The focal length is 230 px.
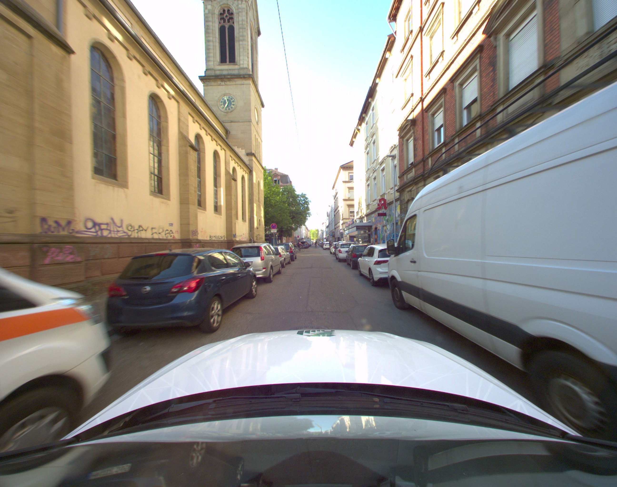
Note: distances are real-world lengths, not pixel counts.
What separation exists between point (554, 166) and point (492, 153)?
744 mm

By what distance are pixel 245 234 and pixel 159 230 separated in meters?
12.4

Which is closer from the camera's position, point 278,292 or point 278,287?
point 278,292

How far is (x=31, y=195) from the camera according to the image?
511cm

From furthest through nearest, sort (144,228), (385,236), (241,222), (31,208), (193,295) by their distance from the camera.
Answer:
(241,222) → (385,236) → (144,228) → (31,208) → (193,295)

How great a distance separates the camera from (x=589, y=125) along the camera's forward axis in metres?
1.60

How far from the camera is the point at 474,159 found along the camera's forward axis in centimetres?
275

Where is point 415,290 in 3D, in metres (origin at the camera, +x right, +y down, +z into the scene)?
(1.92, 0.90, 4.32)

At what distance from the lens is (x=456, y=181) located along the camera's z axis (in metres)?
3.08

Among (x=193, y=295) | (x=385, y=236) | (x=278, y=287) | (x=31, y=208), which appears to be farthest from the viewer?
(x=385, y=236)

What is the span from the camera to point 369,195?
24.7 meters

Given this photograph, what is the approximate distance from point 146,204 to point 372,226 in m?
18.8

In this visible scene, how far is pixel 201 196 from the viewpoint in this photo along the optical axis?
46.5ft

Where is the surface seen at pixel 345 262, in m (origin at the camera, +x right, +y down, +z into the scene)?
(2.46, 1.49, 17.19)

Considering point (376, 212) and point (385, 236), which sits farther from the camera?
point (376, 212)

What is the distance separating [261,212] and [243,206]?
4.29 m

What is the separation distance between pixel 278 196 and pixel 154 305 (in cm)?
3069

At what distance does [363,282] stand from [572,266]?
7.23 meters

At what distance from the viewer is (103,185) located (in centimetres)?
733

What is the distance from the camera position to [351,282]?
8744mm

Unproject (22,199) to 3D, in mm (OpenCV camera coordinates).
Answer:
(-6239, -914, 4969)

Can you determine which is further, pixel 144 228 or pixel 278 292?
pixel 144 228

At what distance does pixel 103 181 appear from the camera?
734 centimetres
